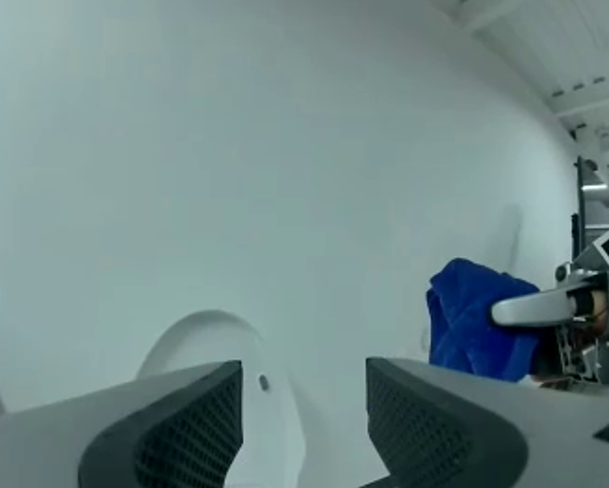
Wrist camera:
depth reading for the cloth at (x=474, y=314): 240 millimeters
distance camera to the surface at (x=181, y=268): 648 millimeters
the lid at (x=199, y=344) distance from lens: 611 millimeters
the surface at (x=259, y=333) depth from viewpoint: 681 millimeters
